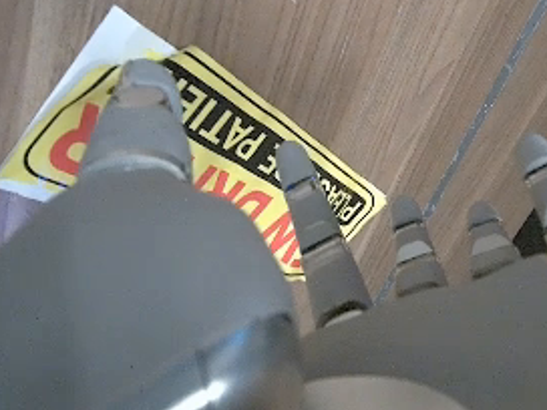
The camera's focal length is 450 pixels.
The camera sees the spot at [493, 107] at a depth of 16.0 in.
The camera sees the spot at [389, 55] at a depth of 12.1 in.
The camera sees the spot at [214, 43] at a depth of 9.8 in.
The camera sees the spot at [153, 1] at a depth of 8.8 in.
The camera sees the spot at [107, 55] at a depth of 9.1 in.
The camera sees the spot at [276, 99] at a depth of 11.4 in.
